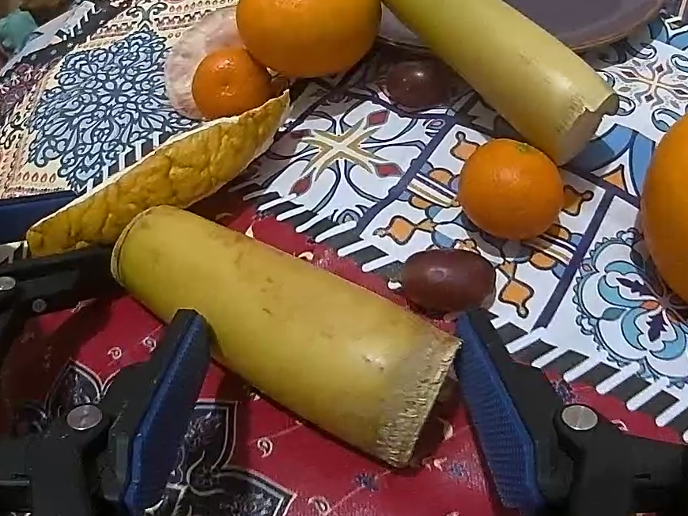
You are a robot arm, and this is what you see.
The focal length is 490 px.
Does the yellow-green cylindrical fruit at (x=357, y=365) fail to be nearer the lens than the large orange at (x=308, y=15)?
A: yes
B: no
Answer: B
Reading the image line by line, starting at the top like a page of text, which of the large orange at (x=308, y=15) or the yellow-green cylindrical fruit at (x=357, y=365) comes later?
A: the large orange
B: the yellow-green cylindrical fruit
Answer: B
